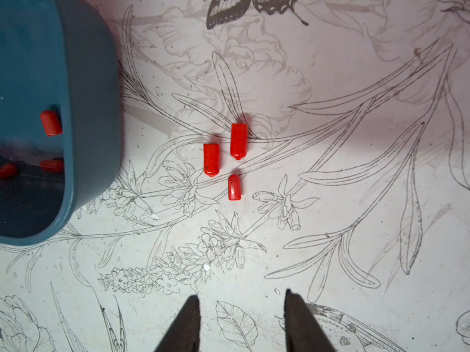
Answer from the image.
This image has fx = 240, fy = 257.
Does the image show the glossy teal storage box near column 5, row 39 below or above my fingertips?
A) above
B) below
A)
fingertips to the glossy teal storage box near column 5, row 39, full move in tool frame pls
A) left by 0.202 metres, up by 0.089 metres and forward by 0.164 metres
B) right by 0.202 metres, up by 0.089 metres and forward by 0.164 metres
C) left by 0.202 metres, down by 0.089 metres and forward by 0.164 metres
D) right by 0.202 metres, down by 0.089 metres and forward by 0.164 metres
A)
